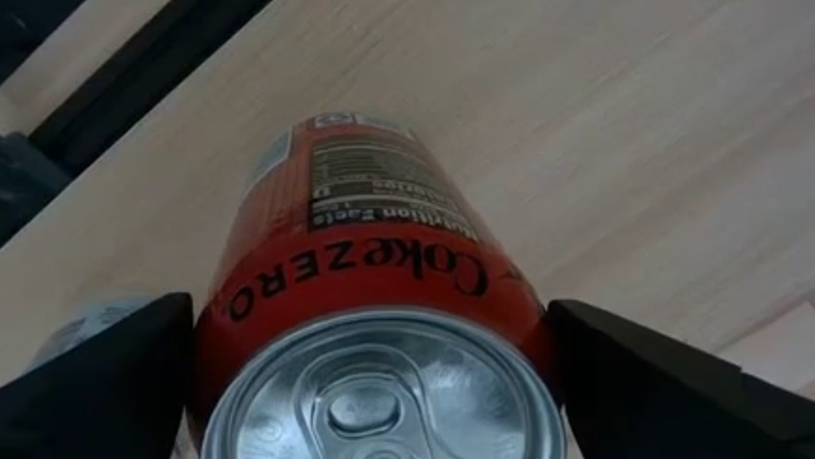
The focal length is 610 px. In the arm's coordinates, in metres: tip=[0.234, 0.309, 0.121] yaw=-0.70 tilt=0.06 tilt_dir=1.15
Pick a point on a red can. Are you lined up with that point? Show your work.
Red can: pixel (373, 285)
Spot straight below the gripper: (387, 329)
Offset right in the picture ≈ -0.004 m
Offset up in the picture ≈ 0.017 m
Picture right, in the arm's axes = (cos(yaw), sin(yaw)) = (cos(-0.70), sin(-0.70)) = (0.765, -0.644)
Picture up, in the arm's axes = (-sin(yaw), cos(yaw)) = (0.644, 0.765)
Move = offset right × picture right + offset up × picture up = -0.004 × (0.765, -0.644) + 0.017 × (0.644, 0.765) = (0.008, 0.016) m
Goal = tip + move = (0.234, 0.309) + (0.008, 0.016) = (0.242, 0.325) m
Distance to move = √(0.008² + 0.016²) = 0.018 m
Lined up (within 0.02 m)? 0.018 < 0.02, so yes
